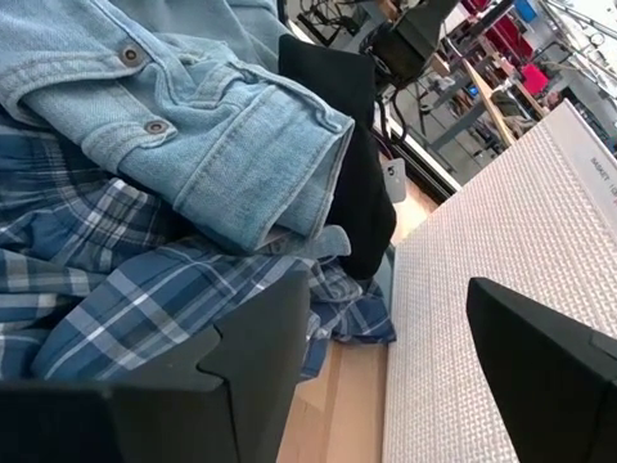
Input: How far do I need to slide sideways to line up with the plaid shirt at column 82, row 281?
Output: Left 108 mm
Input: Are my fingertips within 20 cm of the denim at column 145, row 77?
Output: Yes
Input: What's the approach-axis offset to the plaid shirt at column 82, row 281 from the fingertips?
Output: 39 mm
